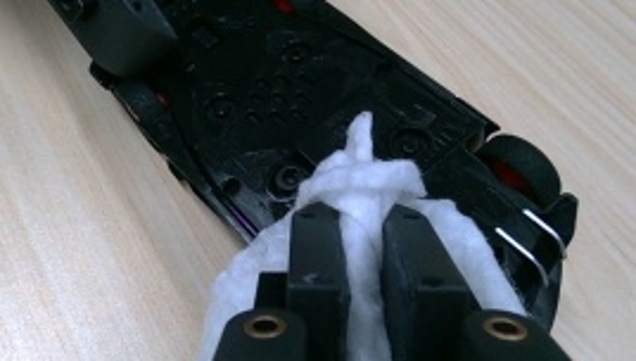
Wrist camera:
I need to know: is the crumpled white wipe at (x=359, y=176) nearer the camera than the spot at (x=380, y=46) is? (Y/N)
Y

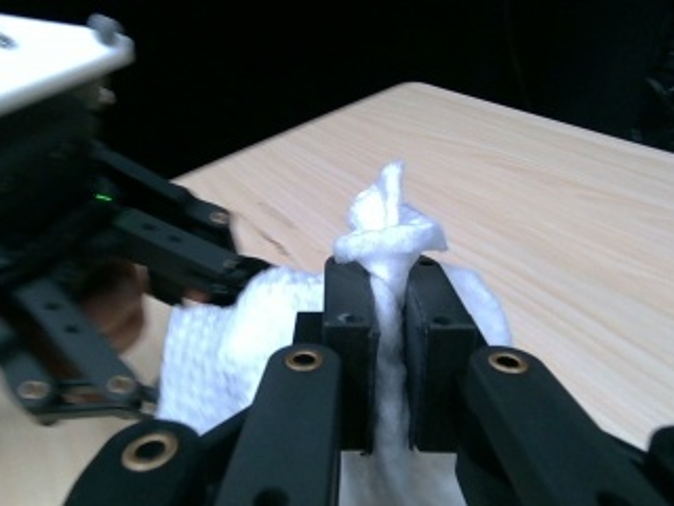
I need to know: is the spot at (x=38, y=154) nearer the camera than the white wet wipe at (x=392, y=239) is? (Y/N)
N

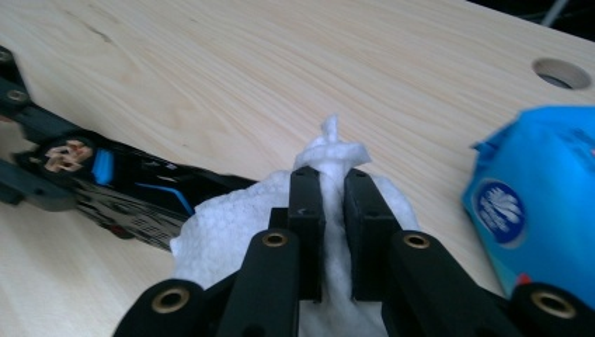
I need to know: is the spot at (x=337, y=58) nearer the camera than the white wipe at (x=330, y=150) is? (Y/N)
N

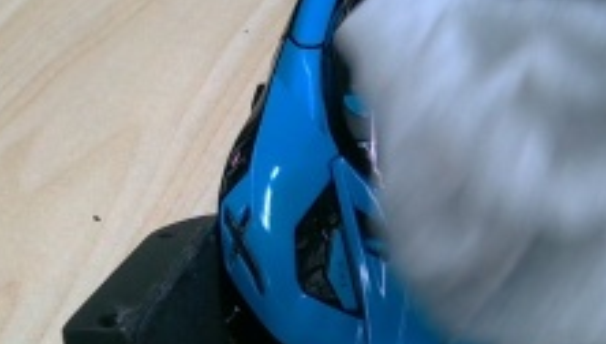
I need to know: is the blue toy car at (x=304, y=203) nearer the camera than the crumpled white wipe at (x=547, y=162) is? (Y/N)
N

